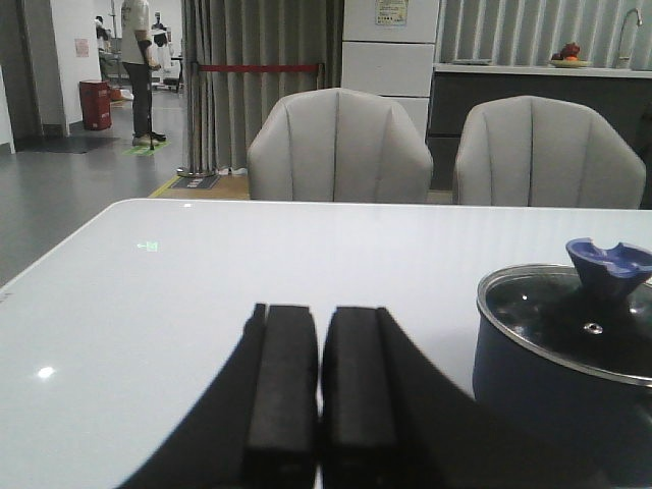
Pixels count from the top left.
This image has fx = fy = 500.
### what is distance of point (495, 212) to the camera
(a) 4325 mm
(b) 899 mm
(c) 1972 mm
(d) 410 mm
(b) 899 mm

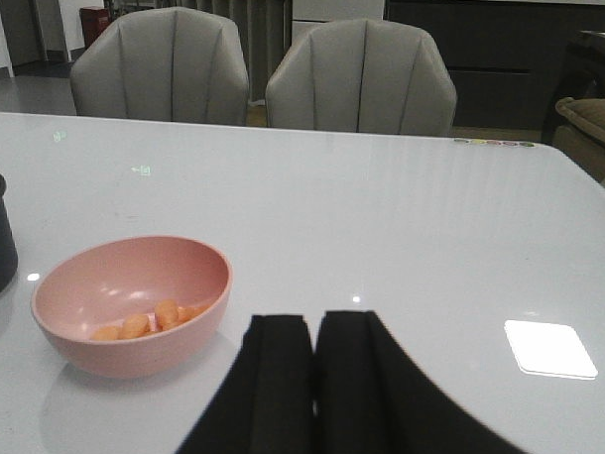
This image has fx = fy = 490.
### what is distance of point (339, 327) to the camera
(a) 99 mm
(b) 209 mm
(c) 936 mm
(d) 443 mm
(a) 99 mm

